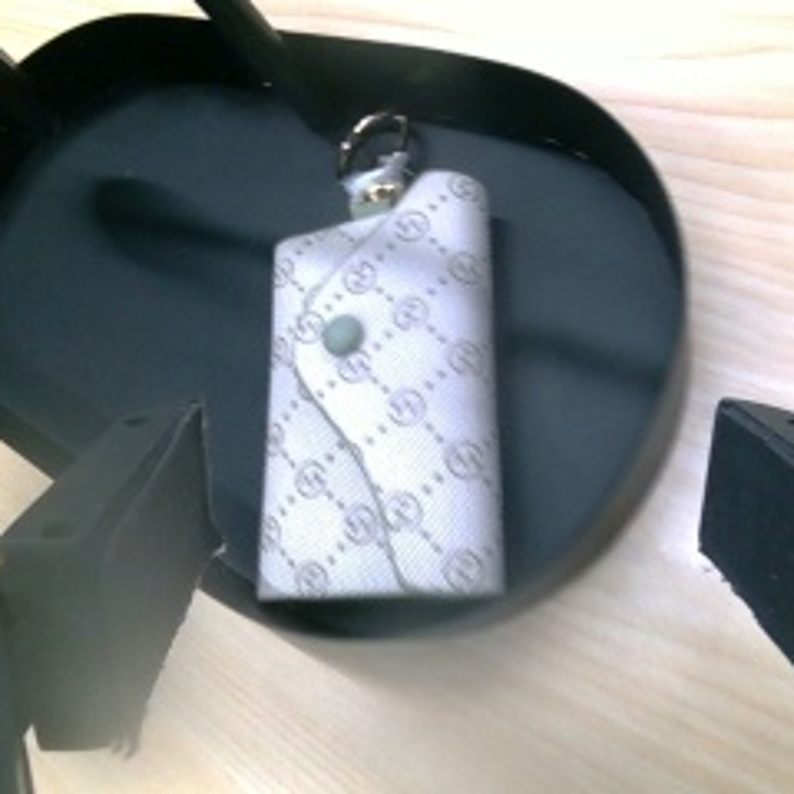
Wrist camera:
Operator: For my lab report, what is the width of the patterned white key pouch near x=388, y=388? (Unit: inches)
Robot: 2.3 in
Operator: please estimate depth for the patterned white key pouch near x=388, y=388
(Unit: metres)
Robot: 0.169 m
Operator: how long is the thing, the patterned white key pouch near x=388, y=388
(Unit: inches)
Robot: 3.8 in
